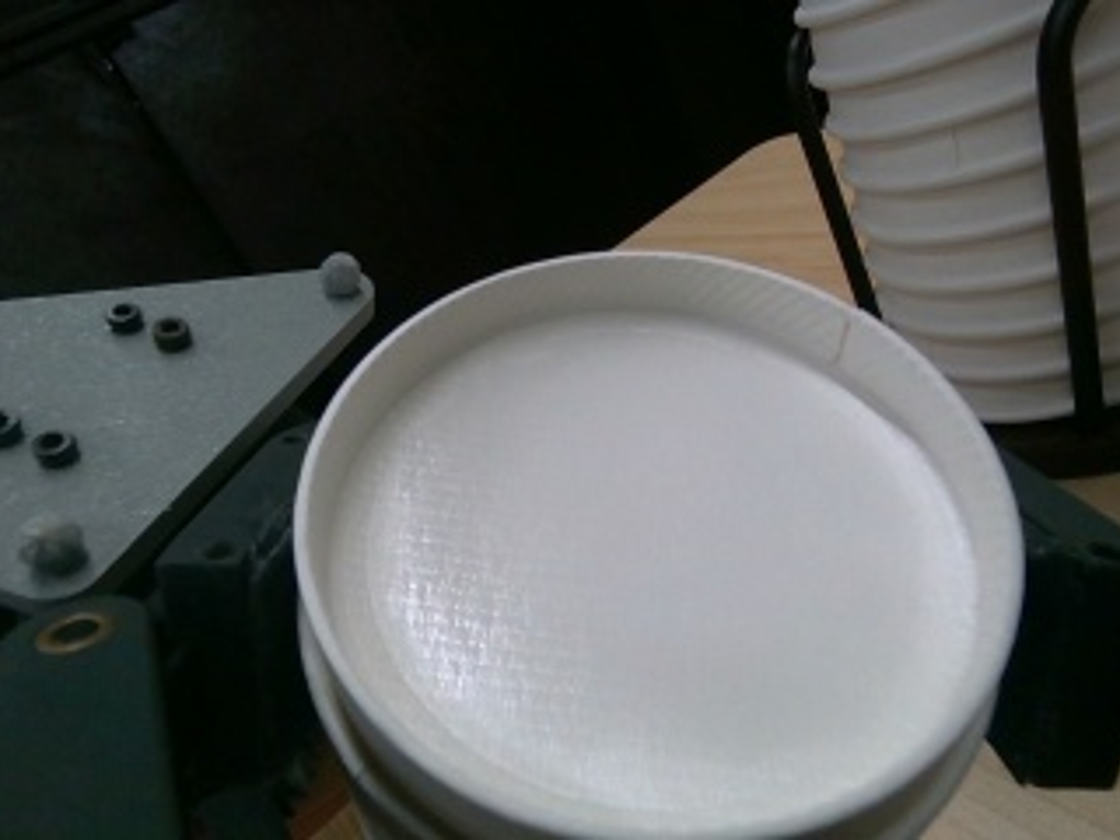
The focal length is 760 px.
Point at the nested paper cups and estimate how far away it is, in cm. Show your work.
Pixel: (656, 579)
Edge pixels: (295, 546), (1020, 546)
Size in pixels = 1020 - 295 = 725 px
True size ≈ 6.2 cm
Distance from the camera = focal length · true size / size in pixels = 760 · 6.2 / 725 = 6.5 cm
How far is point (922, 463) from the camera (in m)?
0.08
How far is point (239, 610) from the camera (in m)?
0.07
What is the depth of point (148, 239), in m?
1.03
